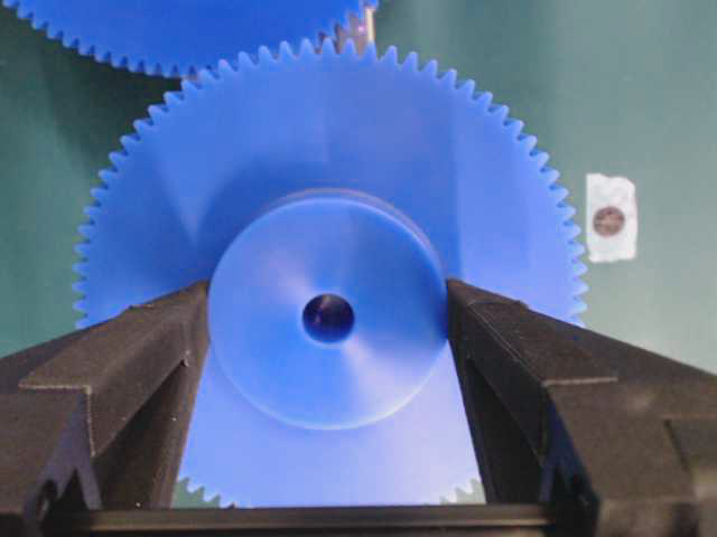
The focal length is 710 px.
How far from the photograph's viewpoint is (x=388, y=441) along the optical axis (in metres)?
0.164

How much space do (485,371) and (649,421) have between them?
0.128ft

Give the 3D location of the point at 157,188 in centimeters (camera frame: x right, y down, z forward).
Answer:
(-4.0, -1.6, 15.3)

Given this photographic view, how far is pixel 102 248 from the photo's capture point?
0.514ft

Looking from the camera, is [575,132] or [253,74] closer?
[253,74]

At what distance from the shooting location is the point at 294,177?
151mm

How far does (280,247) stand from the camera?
0.141 meters

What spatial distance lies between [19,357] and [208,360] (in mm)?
55

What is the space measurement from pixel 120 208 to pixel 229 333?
0.122ft

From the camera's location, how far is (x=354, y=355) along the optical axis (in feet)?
0.483

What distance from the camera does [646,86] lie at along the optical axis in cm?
24.5

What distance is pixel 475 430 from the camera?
141mm

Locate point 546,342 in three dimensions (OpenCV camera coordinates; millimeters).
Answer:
(32, 13, 114)

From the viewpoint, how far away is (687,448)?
81 millimetres

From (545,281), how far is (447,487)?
0.055m

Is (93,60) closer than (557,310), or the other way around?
(557,310)

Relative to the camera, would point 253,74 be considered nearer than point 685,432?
No

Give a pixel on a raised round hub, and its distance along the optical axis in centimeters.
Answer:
[328, 320], 15.1 centimeters
